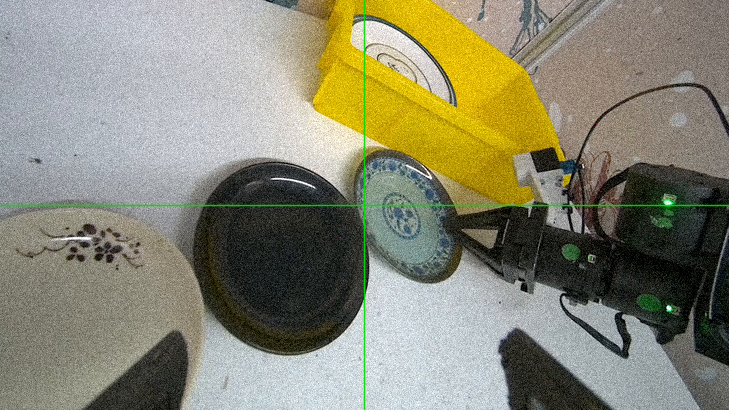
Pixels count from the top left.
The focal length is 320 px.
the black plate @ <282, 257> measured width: 149 mm
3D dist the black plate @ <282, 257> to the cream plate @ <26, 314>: 157 mm
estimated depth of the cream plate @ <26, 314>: 182 mm
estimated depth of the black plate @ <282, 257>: 273 mm
